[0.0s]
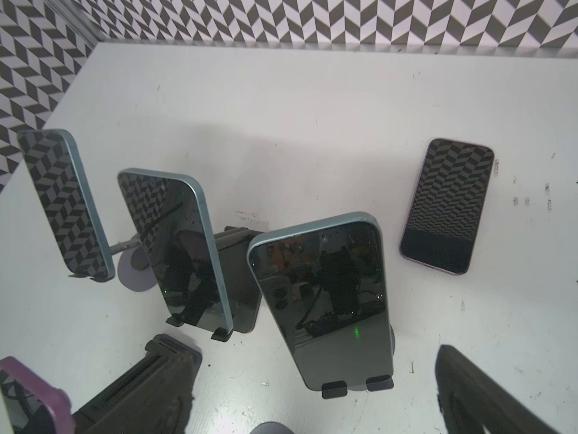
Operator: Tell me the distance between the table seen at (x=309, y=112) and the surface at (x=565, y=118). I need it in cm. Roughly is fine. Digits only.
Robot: 31
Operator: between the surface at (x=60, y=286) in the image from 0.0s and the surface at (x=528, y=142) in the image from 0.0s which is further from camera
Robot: surface at (x=60, y=286) in the image from 0.0s
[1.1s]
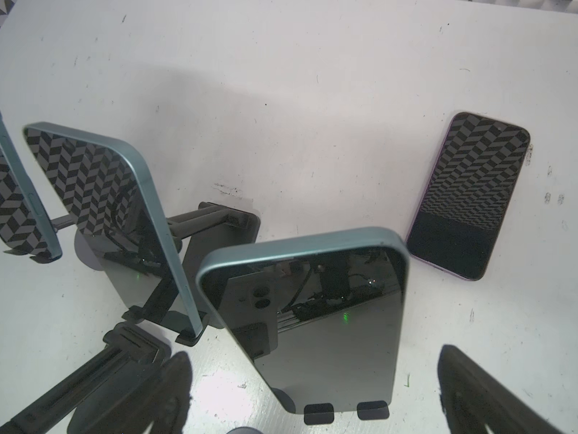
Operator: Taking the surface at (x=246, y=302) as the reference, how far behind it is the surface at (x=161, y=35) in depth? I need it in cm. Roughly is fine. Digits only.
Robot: 28
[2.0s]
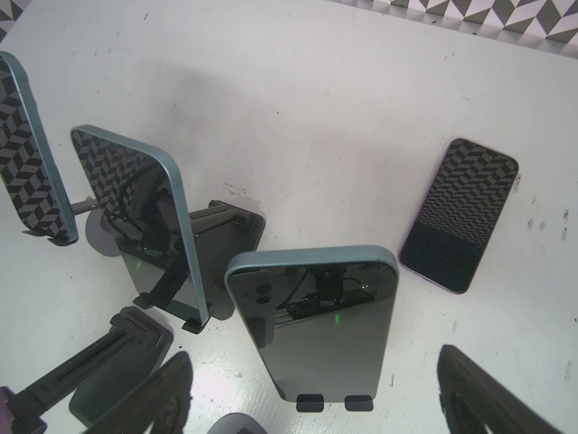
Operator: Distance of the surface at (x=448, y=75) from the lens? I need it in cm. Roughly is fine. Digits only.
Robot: 29
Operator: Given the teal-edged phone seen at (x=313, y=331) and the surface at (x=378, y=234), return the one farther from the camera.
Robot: surface at (x=378, y=234)
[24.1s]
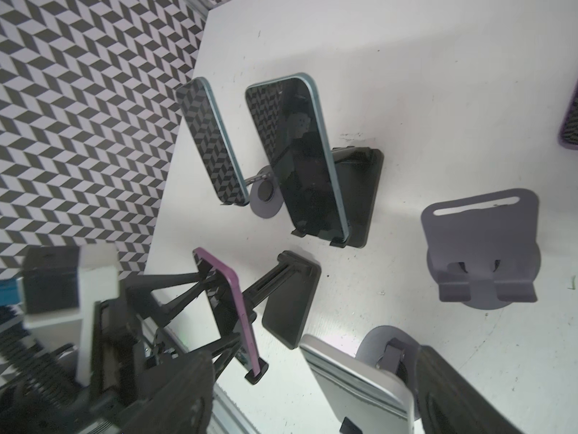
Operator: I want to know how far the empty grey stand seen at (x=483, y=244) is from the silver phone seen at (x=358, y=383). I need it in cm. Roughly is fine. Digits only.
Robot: 11
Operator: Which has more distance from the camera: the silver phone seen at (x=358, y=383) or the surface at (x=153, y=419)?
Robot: silver phone seen at (x=358, y=383)
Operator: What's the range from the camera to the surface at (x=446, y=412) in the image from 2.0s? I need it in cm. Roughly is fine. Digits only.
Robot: 8
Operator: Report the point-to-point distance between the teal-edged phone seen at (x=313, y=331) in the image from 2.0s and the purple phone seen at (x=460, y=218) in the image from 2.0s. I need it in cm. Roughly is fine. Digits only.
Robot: 21
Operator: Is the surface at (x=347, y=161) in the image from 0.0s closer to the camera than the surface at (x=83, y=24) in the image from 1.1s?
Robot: Yes.
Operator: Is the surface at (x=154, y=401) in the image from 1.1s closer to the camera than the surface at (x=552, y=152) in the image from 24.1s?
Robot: Yes.
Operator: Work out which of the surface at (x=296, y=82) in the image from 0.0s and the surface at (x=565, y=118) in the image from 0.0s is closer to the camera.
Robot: surface at (x=565, y=118) in the image from 0.0s
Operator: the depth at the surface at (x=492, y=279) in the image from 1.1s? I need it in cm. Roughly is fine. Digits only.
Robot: 20
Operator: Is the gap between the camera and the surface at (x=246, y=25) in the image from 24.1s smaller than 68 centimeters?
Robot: Yes.
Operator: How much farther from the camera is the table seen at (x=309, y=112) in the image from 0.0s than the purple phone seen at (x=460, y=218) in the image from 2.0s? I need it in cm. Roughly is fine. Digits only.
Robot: 13
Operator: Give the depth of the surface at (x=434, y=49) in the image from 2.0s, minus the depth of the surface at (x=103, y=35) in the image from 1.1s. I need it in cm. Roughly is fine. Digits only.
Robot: -10
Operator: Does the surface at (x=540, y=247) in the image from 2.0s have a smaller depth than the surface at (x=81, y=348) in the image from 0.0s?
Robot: Yes.
